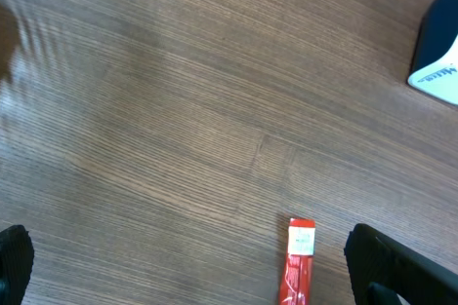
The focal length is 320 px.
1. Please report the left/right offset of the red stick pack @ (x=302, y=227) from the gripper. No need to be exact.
0.11 m to the right or so.
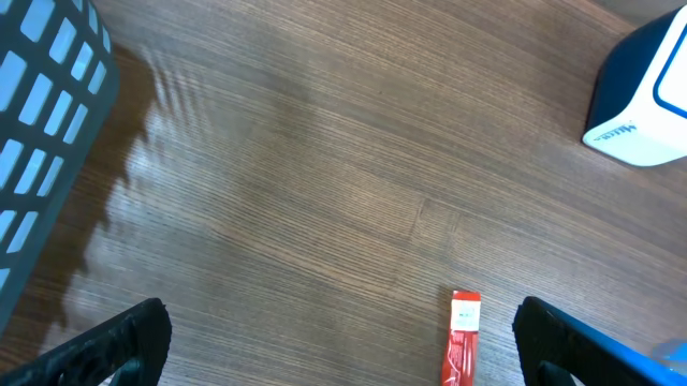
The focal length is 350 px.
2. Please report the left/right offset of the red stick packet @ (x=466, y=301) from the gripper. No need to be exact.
0.11 m to the right or so.
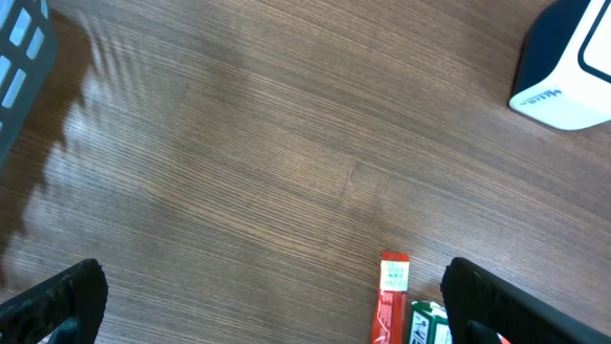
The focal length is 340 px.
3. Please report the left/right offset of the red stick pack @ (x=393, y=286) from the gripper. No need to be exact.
0.10 m to the right or so.
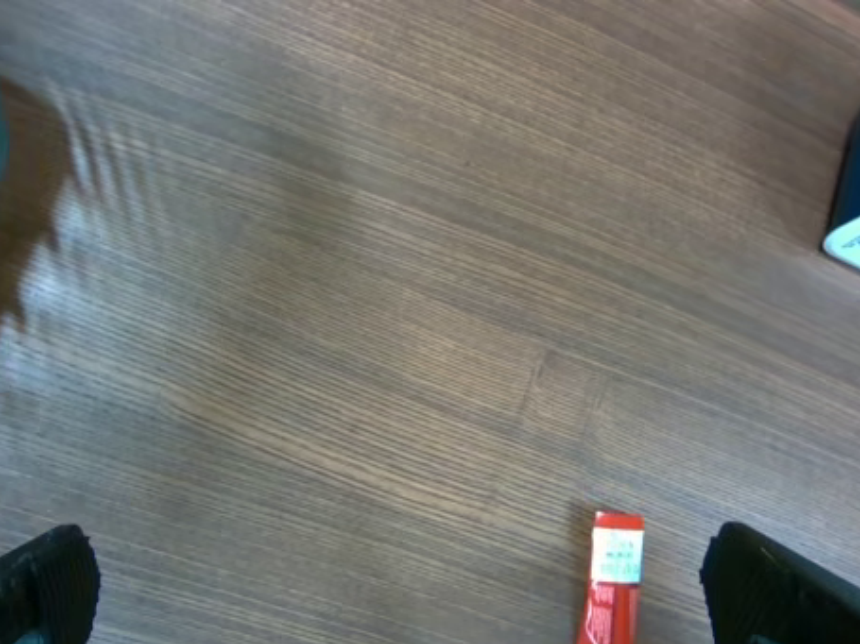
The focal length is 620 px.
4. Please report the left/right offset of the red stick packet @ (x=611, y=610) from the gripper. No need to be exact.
0.10 m to the right or so.
